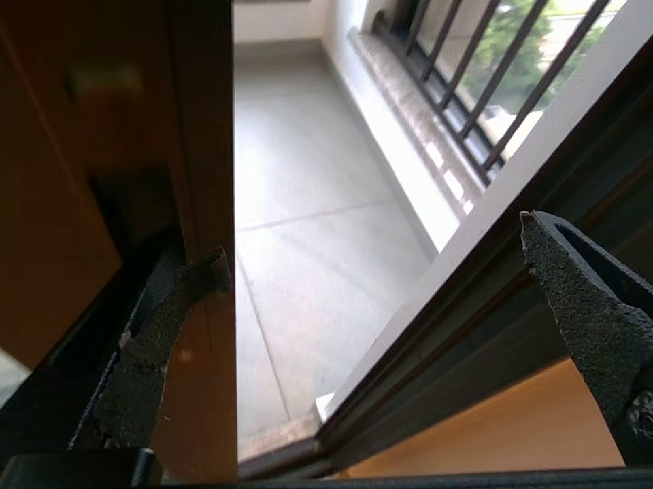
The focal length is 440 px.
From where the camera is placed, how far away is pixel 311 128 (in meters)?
1.677

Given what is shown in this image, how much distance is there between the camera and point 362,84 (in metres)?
1.655

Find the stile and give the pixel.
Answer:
[202, 136]

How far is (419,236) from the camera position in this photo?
1.530m

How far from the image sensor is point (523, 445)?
1.487 feet

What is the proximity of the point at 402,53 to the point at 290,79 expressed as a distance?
47.8 cm

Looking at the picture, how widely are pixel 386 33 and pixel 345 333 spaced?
108.6 centimetres

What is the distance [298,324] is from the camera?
1291mm

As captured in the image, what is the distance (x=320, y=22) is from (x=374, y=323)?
1.225 m

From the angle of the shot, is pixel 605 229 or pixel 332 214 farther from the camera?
pixel 332 214

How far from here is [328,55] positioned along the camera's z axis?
5.958 feet

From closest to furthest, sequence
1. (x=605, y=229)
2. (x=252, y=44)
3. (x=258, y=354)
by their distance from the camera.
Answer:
1. (x=605, y=229)
2. (x=258, y=354)
3. (x=252, y=44)

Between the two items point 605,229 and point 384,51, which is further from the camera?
point 384,51

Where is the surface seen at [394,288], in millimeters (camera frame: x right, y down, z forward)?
(224, 143, 1422)

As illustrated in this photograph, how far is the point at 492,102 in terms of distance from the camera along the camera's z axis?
128.1 cm

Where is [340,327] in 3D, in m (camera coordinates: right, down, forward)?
(0.043, 0.250, 1.316)

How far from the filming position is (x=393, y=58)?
5.107 feet

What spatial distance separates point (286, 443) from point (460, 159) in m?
0.973
